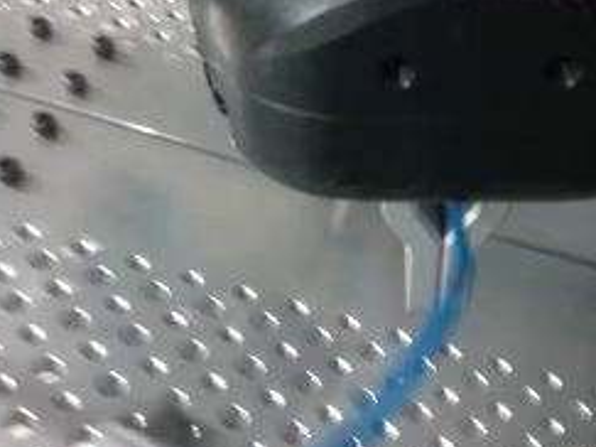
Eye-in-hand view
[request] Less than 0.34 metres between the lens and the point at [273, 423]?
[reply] Yes.
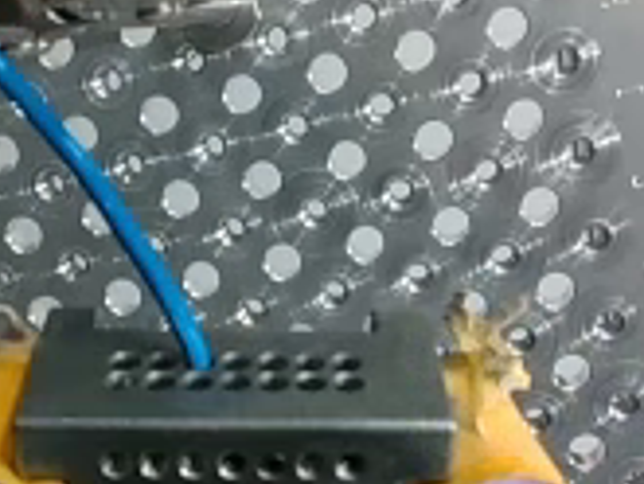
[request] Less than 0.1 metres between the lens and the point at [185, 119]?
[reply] No.
